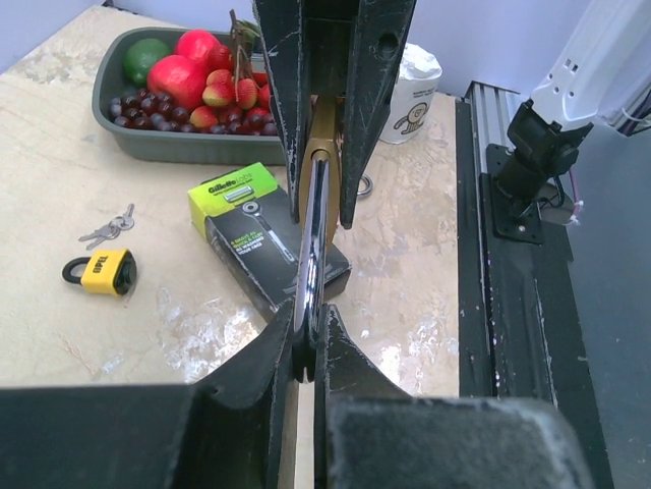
The range from the camera to point (574, 378) is 44 cm.
The z-distance from the camera to point (495, 150) is 66 cm.
The range from the camera to point (631, 386) is 44 cm.
The depth of point (53, 297) is 40 cm.
